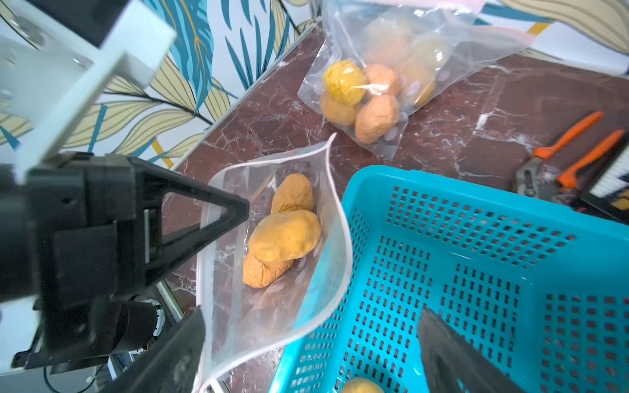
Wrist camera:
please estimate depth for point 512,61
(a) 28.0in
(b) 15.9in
(b) 15.9in
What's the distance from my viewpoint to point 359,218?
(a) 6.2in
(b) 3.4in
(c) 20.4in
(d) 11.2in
(d) 11.2in
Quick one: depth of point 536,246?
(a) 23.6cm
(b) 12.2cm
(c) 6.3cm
(a) 23.6cm
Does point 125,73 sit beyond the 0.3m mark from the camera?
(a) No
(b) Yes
(a) No
